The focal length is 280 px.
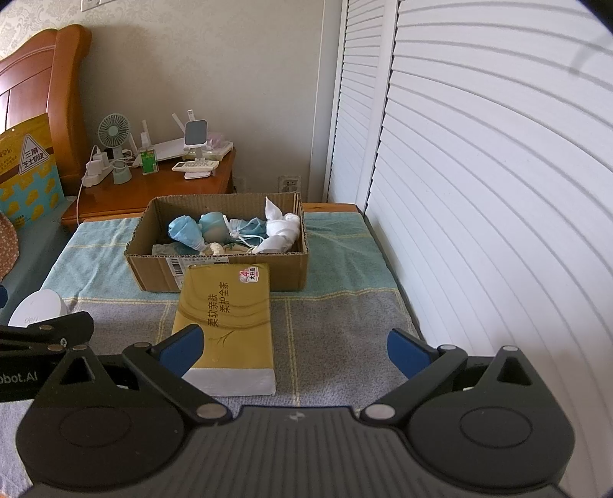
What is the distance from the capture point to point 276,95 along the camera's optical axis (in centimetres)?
83.3

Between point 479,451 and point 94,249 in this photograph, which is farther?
point 94,249

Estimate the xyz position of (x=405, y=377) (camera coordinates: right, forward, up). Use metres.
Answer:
(0.116, 0.274, -0.124)

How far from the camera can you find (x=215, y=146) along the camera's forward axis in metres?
0.819

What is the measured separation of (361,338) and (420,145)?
246 mm

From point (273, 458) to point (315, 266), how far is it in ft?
1.169

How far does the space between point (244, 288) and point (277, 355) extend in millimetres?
82

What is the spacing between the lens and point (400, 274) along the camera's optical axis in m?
0.393

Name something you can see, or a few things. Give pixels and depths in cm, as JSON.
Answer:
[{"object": "knotted white cloth", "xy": [281, 229], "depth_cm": 34.9}, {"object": "gold tissue pack", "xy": [229, 306], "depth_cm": 26.5}, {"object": "open cardboard box", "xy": [290, 268], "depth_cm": 33.2}, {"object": "towel", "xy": [345, 306], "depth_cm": 34.2}]

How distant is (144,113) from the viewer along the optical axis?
796 mm

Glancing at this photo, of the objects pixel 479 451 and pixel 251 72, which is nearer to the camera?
pixel 479 451

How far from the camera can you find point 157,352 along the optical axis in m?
0.088

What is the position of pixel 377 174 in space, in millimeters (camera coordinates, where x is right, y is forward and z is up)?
(139, 461, 152)

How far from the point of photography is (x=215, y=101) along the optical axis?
820 mm

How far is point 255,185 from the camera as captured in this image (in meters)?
1.056

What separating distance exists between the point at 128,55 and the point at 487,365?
1117mm

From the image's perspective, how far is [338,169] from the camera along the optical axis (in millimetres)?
866

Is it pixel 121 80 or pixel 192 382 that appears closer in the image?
pixel 192 382
